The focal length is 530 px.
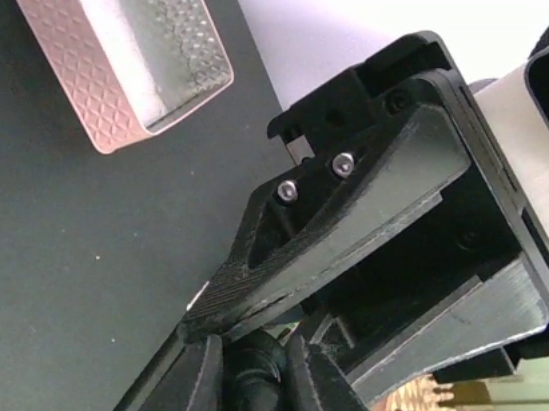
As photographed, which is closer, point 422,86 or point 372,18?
point 422,86

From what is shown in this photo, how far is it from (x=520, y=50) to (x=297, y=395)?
2.216ft

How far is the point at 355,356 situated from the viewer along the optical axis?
11.0cm

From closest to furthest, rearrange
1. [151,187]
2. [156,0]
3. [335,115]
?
[335,115] < [151,187] < [156,0]

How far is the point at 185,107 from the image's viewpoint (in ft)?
1.608

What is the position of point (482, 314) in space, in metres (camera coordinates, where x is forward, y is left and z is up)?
(0.125, -0.049, -0.025)

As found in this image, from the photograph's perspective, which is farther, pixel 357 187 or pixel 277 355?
pixel 357 187

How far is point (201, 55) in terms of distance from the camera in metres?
0.515

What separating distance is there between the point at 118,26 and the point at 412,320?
1.380 ft

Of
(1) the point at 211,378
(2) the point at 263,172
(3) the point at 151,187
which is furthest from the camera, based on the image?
(2) the point at 263,172

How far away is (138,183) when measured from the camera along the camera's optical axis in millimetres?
434

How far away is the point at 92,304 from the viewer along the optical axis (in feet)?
1.204

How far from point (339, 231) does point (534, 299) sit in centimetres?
6.0

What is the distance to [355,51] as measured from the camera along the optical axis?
27.76 inches

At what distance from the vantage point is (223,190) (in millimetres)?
553

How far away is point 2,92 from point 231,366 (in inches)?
12.34

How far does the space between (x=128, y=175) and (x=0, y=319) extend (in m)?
0.160

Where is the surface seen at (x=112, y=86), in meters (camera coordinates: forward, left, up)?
(0.364, 0.115, 0.085)

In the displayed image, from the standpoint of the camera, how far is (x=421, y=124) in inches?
4.96

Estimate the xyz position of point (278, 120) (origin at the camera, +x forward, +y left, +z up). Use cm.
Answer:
(17.9, -0.1, 2.9)

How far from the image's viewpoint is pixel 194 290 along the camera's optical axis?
0.473 metres

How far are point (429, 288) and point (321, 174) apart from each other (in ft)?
0.144

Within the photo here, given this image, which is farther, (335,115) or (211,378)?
(335,115)
